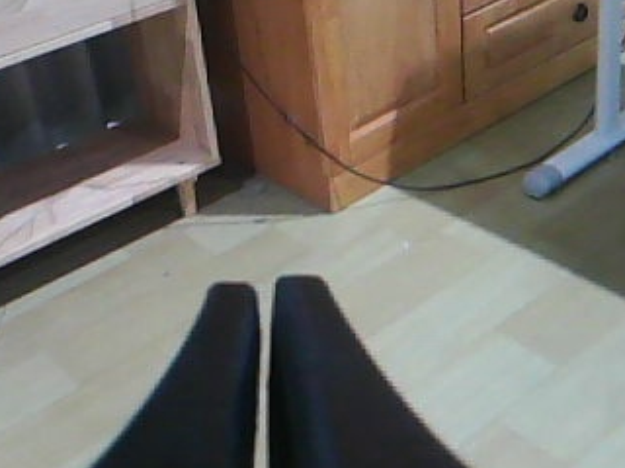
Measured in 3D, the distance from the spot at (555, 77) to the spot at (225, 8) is 0.83 m.
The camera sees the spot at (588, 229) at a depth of 1.77 m.
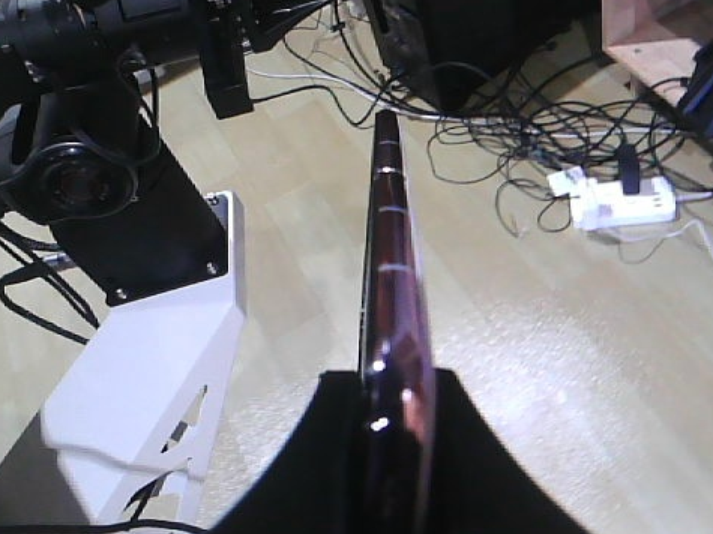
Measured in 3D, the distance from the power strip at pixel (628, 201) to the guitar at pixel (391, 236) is 1.34 m.
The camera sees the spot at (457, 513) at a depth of 0.08 m.
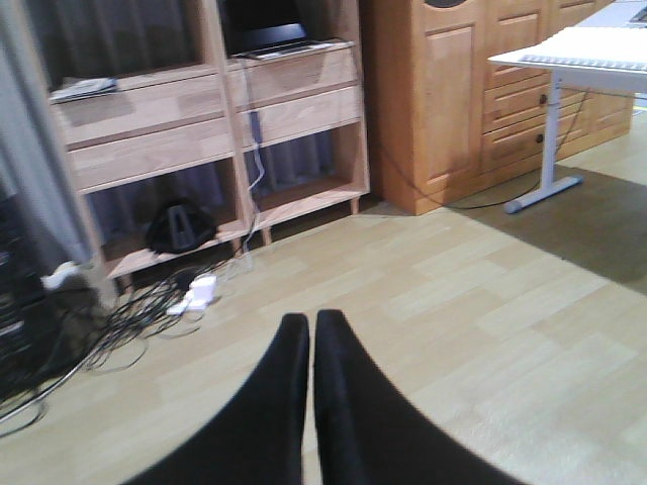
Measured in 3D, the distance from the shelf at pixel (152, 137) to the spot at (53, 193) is 0.58 m.
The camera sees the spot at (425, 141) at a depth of 2.11 m.
